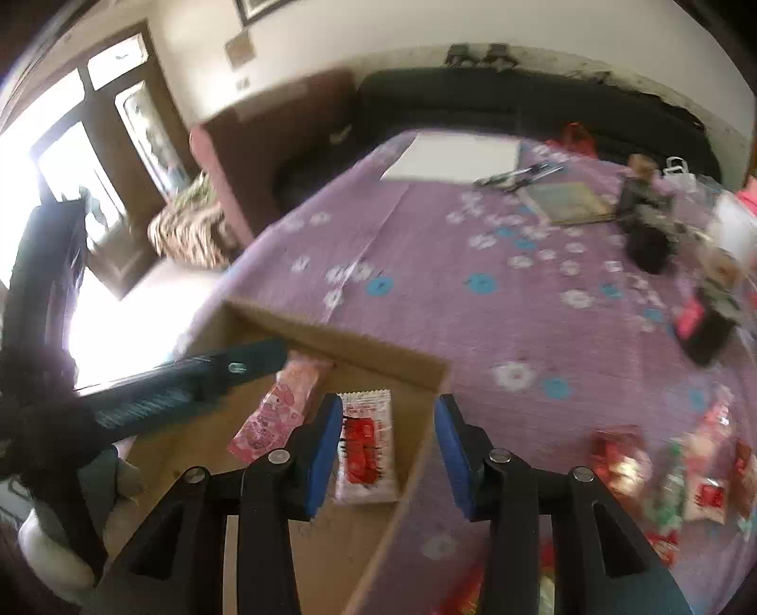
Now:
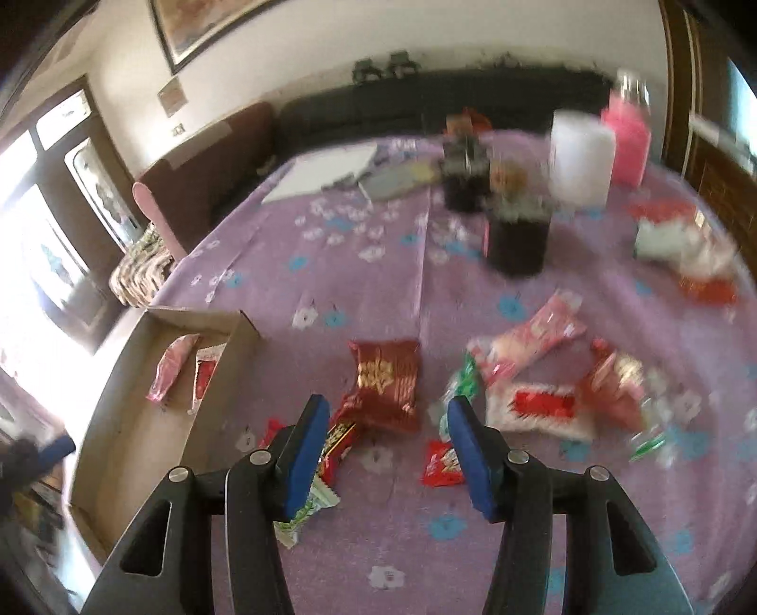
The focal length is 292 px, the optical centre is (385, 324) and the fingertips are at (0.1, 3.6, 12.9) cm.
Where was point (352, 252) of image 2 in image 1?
[551, 290]
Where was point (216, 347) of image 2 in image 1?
[367, 395]
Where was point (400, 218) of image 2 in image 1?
[587, 256]
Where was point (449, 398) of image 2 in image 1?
[669, 492]
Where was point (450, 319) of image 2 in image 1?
[664, 407]
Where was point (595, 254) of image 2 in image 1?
[745, 353]
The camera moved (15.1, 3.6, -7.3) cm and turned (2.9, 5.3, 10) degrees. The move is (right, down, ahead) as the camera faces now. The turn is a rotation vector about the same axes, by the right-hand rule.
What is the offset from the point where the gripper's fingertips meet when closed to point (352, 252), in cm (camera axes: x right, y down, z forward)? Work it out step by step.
In image 1: (551, 290)
Lens distortion: too large to triangulate
Depth by eye ≈ 30.6 cm
Right of the camera ≈ -3.5 cm
Down from the camera ≈ -7.8 cm
Offset = (right, down, depth) - fingertips = (-3.5, -7.8, 30.6) - (0.1, 3.6, 12.9) = (-3.6, -11.4, 17.7) cm
Would closing now pinch that exact spot? no
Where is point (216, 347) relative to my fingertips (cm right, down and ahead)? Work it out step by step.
In image 1: (367, 395)
Lens distortion: too large to triangulate
Depth by eye ≈ 24.9 cm
Right of the camera ≈ -16.4 cm
Down from the camera ≈ 2.2 cm
Offset = (right, down, depth) - fingertips = (-16.4, 2.2, 24.9) - (0.1, 3.6, 12.9) = (-16.5, -1.4, 12.0) cm
Would closing now pinch that exact spot? no
